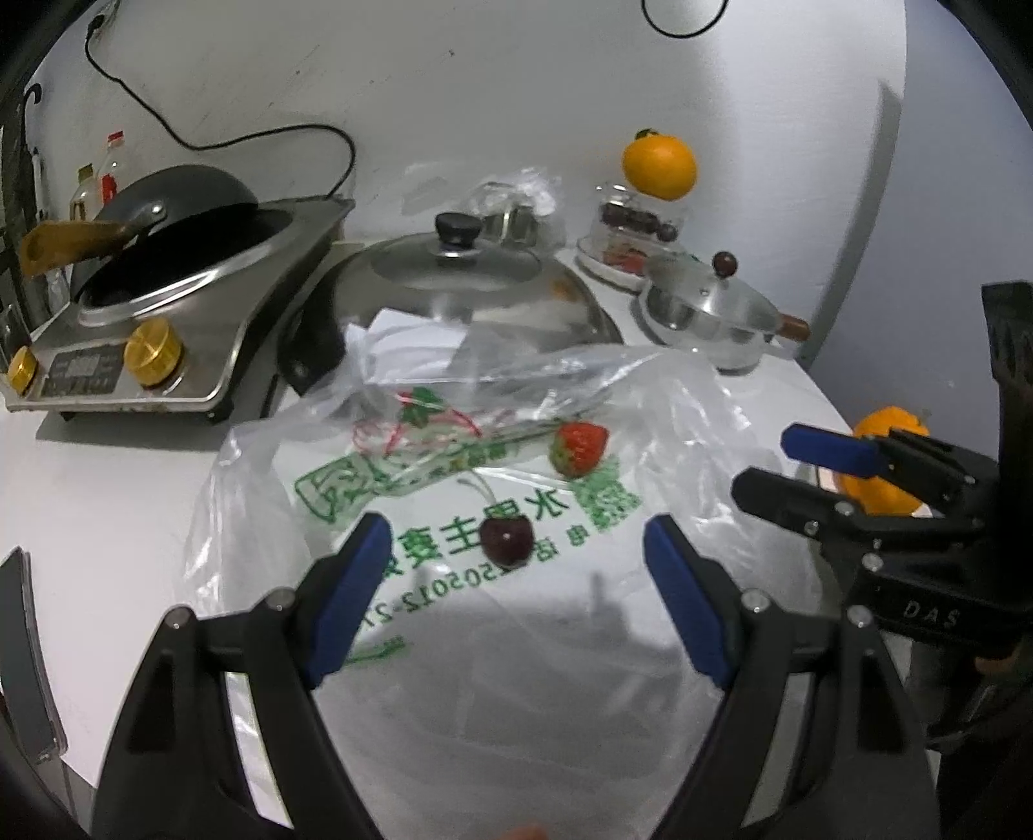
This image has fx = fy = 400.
Operator: From a fixed spot the same distance from both, which of the small orange seen at (658, 165) or the dark cherry seen at (507, 537) would need less zoom to fill the frame?
Robot: the small orange
Operator: Which item needs a wide doorway for the arm to carry it through, the small orange seen at (658, 165) or the dark cherry seen at (507, 537)?
Robot: the small orange
Operator: Making a collage where they overlap and the real depth order is kept, which of the dark cherry seen at (507, 537) or the small orange seen at (658, 165) goes in front?
Robot: the dark cherry
